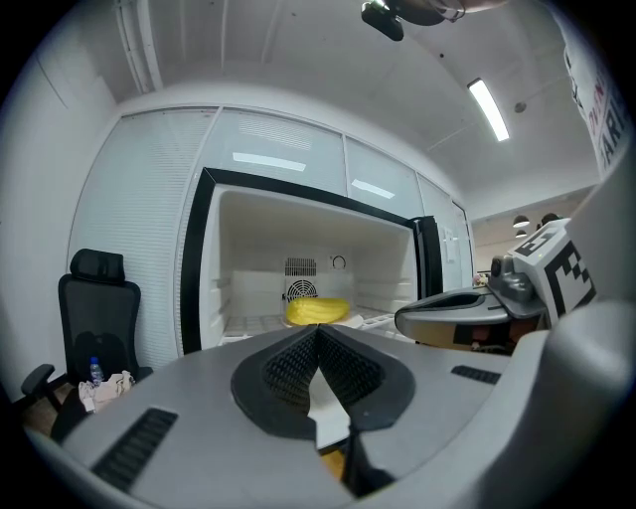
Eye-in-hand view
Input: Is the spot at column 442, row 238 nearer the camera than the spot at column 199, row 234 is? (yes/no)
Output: No.
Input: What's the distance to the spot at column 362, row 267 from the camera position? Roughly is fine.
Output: About 43 cm.
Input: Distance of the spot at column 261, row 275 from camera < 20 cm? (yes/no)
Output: No.
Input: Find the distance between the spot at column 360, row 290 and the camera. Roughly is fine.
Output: About 42 cm.
